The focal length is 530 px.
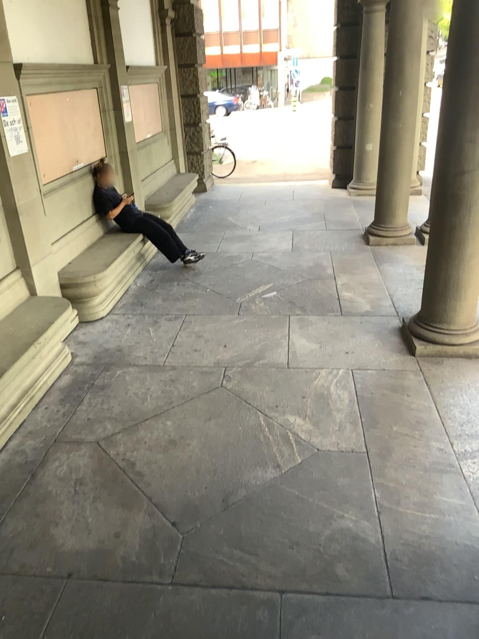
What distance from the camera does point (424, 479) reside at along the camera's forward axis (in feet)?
9.71

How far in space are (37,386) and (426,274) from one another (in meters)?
3.00

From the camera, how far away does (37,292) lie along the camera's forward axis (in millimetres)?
4488

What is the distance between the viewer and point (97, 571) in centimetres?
248

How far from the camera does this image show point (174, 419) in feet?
11.7

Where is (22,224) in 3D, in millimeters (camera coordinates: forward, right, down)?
(4203, -1710, -695)

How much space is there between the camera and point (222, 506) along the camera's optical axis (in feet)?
9.29

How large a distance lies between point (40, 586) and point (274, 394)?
6.37ft

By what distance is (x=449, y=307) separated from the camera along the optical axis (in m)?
4.09

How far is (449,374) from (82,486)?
268cm

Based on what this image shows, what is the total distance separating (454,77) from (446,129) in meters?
0.37

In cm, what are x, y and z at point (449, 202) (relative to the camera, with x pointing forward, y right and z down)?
(383, 152, -80)

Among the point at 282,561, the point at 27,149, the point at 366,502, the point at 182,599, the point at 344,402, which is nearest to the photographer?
the point at 182,599

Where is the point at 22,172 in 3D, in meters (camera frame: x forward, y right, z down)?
(4.13, -1.68, -1.09)

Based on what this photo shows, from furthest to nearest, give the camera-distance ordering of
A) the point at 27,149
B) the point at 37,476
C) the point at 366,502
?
the point at 27,149
the point at 37,476
the point at 366,502

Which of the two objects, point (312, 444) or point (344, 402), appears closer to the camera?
point (312, 444)

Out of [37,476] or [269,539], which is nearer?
[269,539]

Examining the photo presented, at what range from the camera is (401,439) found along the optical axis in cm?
329

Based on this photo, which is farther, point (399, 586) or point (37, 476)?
point (37, 476)

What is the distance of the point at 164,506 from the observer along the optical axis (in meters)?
2.84

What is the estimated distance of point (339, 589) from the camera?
2.34 metres

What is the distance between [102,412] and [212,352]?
1102 mm

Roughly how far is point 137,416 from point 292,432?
1055 mm
